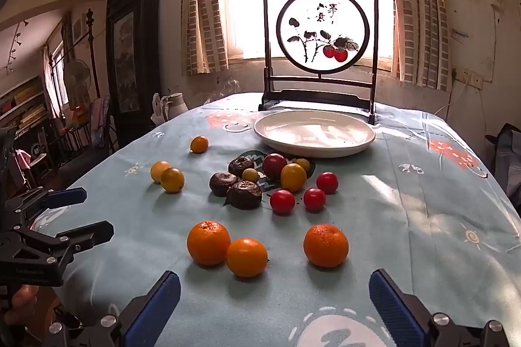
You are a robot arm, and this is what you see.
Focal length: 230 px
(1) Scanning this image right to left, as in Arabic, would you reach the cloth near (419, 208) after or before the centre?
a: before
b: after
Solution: a
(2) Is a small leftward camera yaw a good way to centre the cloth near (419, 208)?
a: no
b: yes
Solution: a
